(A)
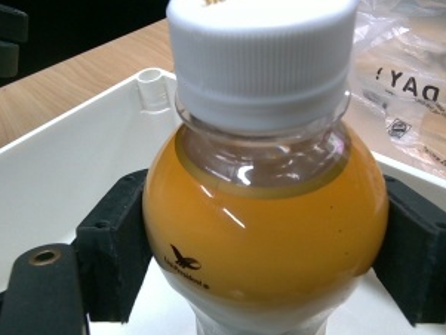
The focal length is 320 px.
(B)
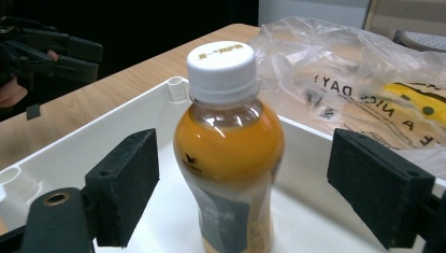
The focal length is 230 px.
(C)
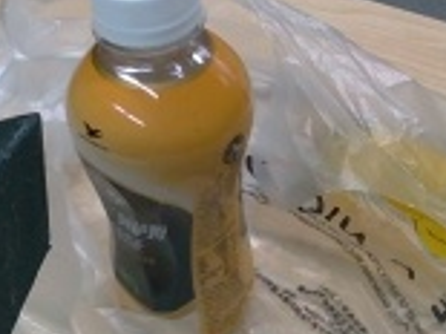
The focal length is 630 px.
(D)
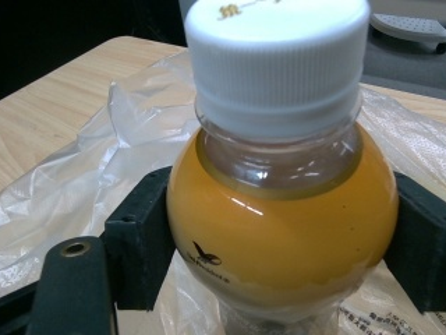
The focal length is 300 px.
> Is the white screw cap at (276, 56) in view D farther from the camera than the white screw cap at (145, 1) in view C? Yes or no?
no
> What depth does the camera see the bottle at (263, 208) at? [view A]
roughly 63 mm
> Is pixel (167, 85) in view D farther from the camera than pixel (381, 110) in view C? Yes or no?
no
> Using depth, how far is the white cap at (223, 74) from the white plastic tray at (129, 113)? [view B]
roughly 182 mm
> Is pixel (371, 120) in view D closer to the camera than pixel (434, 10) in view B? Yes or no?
yes
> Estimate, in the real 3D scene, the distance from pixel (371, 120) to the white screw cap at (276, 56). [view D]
roughly 118 mm
